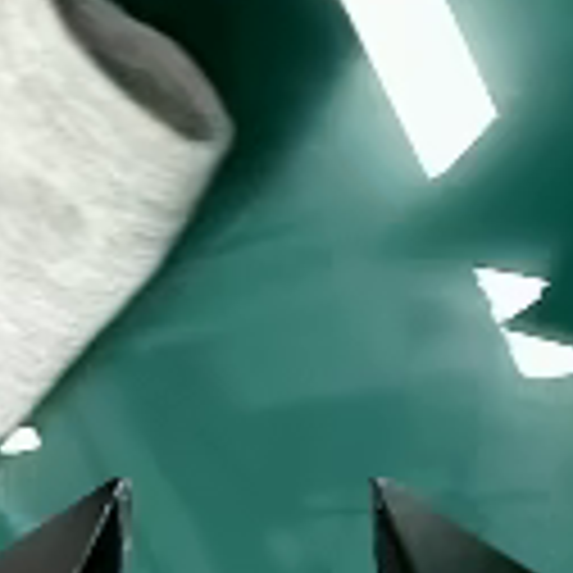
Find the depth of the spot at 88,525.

about 5.6 inches

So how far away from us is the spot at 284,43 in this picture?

about 6.9 inches

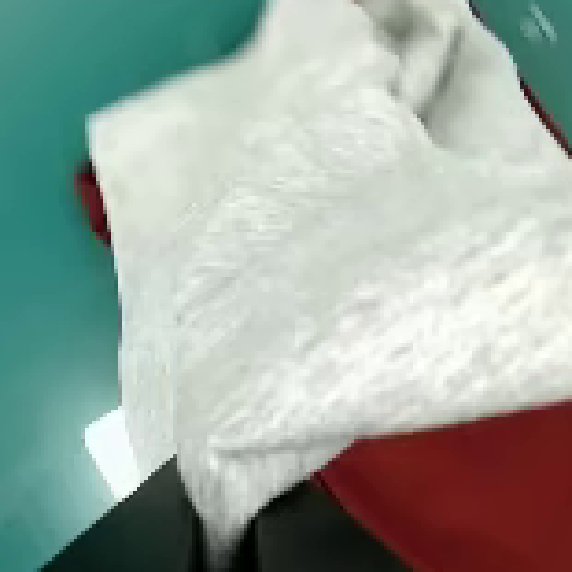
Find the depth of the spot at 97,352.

about 18.2 inches

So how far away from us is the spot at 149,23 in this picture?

about 18.1 inches

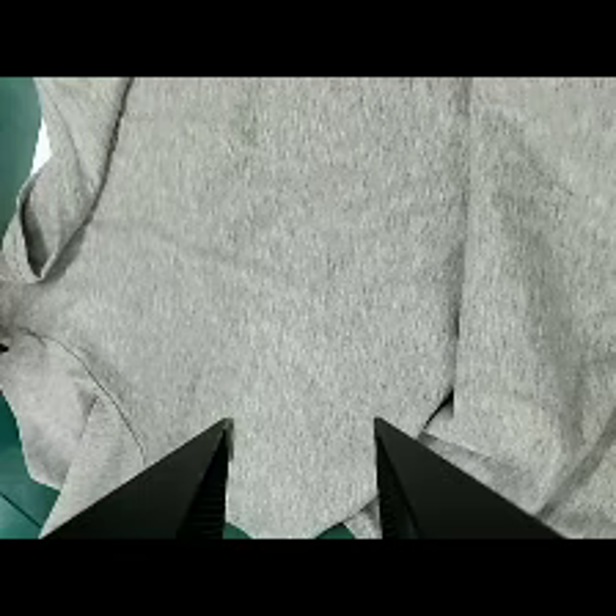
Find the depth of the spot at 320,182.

about 13.7 inches

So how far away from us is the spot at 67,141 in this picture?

about 16.8 inches

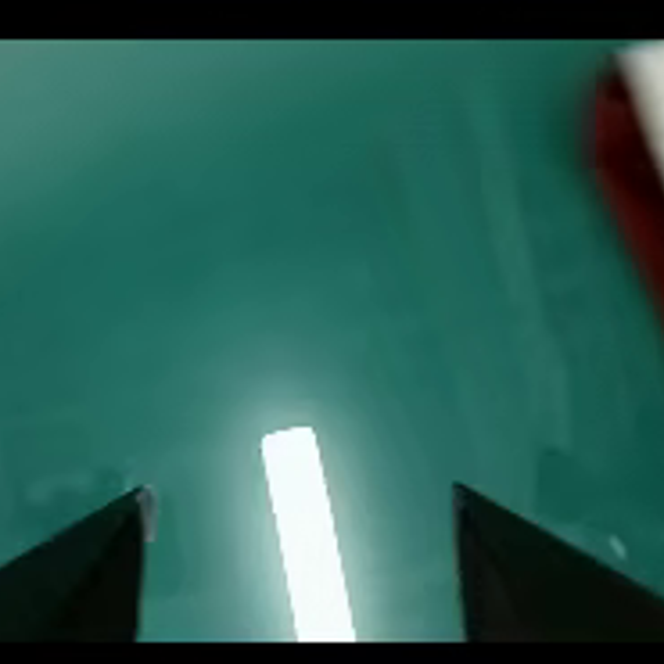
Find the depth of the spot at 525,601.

about 4.9 inches

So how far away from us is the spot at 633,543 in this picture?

about 16.1 inches

